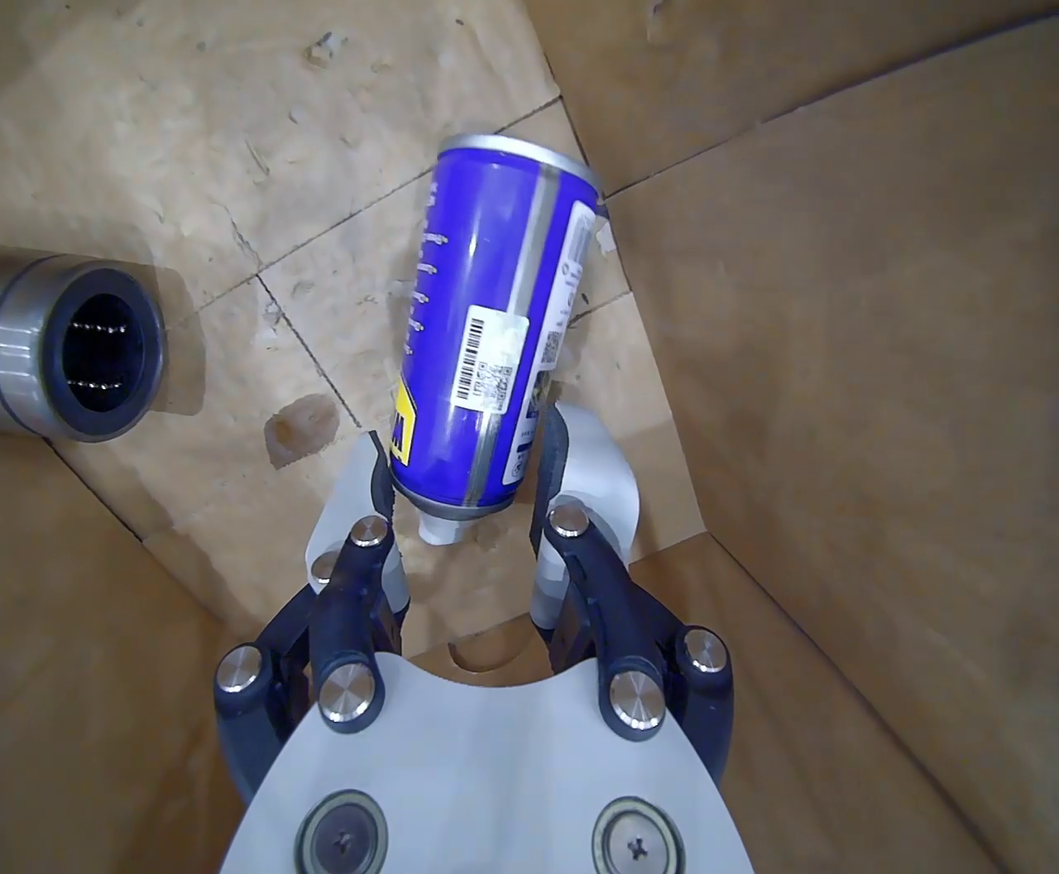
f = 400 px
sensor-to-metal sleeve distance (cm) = 11.6
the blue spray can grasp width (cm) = 4.0
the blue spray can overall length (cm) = 10.6
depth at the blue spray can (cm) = 9.6
